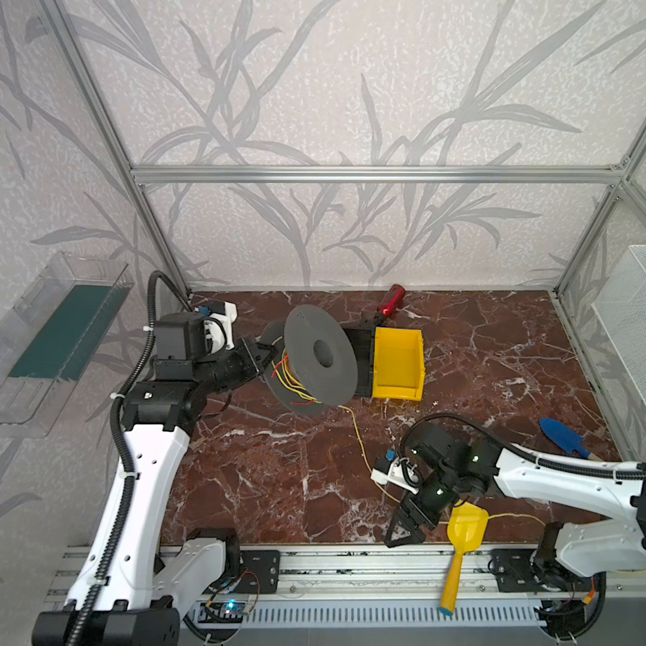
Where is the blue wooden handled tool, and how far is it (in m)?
(566, 439), 0.924 m
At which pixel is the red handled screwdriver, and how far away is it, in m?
(394, 297), 1.167 m
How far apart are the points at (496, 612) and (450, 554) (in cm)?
11.5
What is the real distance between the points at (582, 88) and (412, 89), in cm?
36.1
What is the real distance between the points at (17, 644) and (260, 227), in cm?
98.0
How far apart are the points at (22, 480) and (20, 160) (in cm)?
55.1
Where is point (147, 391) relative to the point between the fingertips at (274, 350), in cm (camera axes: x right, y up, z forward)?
-10.8, -3.5, -23.8
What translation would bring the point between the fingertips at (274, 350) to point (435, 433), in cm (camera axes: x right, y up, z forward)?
28.1, -13.3, -6.8
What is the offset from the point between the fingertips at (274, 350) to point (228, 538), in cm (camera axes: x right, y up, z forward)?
-6.3, -30.8, -6.7
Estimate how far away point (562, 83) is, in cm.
83.9
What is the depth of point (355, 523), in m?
0.813
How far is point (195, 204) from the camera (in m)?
1.050
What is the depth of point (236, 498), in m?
0.845
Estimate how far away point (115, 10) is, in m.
0.732
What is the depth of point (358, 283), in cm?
127.5
